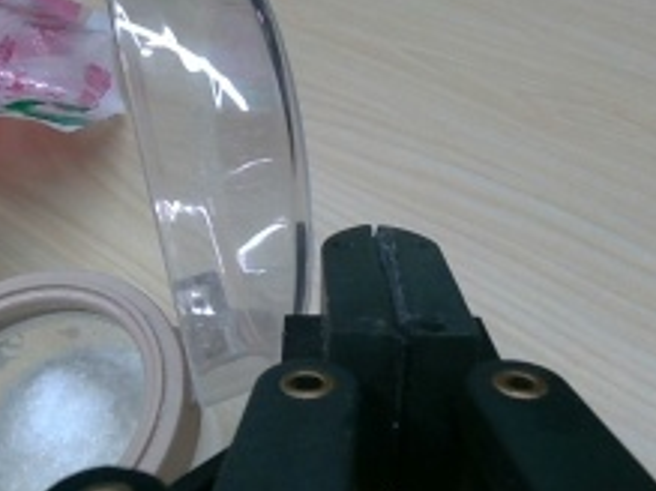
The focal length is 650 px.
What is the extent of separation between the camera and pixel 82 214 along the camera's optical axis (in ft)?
1.030

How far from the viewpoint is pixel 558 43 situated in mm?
373

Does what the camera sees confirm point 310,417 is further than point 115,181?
No

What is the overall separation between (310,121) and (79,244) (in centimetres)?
13.3

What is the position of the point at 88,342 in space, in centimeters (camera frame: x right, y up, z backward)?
(-6.4, -2.6, -17.3)

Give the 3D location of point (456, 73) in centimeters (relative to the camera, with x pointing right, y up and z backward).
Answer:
(7.2, 9.6, -36.3)

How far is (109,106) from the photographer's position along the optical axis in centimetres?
34.7

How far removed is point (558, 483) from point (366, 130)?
0.292 meters

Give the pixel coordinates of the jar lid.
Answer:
(208,151)

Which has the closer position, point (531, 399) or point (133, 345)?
point (531, 399)

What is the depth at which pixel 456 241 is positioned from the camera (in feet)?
0.942

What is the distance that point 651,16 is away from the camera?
38.5 centimetres

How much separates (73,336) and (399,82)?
245 mm

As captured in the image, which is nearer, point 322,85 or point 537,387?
point 537,387

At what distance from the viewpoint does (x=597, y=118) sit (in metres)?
0.331

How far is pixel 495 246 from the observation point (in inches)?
11.15

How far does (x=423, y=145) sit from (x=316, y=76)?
3.30 inches

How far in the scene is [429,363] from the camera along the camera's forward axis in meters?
0.081
